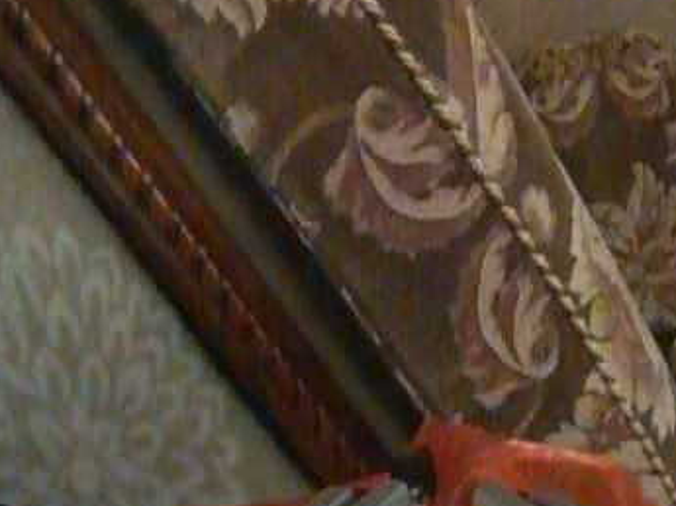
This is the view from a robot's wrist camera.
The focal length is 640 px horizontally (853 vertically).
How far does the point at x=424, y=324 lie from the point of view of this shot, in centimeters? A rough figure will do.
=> The depth is 62 centimeters.
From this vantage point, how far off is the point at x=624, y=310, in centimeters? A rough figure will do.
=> Roughly 68 centimeters from the viewpoint.
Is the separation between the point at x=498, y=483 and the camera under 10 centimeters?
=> nope
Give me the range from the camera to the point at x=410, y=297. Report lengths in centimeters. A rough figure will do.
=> Maybe 61 centimeters.
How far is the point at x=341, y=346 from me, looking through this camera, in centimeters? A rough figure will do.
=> The point at x=341, y=346 sits about 75 centimeters away.
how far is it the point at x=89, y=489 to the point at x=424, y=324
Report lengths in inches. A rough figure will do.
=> That's roughly 14 inches.
